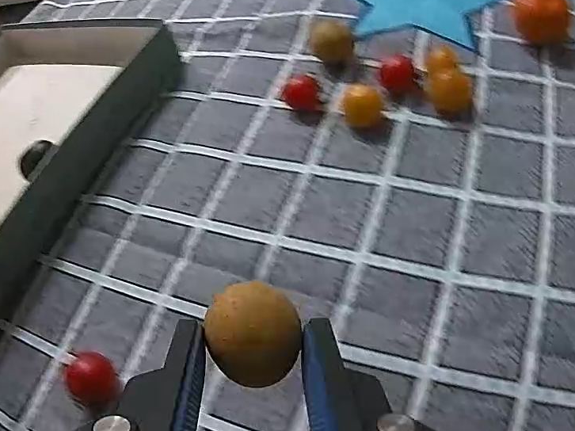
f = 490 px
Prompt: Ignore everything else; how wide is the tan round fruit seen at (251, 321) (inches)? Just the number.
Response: 0.9

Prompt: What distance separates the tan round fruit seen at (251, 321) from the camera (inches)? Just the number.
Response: 4.4

